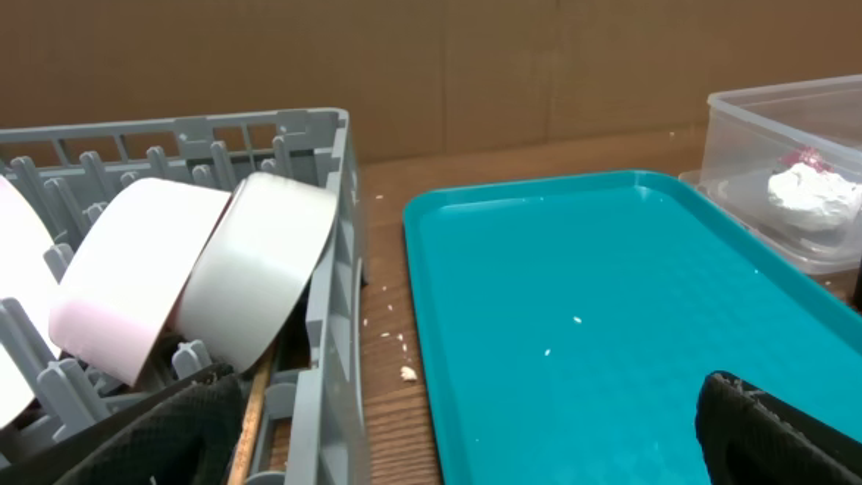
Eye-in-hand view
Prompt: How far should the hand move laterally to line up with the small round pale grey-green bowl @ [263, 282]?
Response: 10.2 centimeters to the left

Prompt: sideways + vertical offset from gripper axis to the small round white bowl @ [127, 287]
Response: 16.4 centimeters to the left, 5.5 centimeters down

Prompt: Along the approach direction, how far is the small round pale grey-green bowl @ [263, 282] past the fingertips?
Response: 12.6 centimeters

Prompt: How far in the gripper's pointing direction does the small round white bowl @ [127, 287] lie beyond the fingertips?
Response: 11.7 centimeters

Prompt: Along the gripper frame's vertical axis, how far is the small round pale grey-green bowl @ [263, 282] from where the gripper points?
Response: 5.8 centimeters down

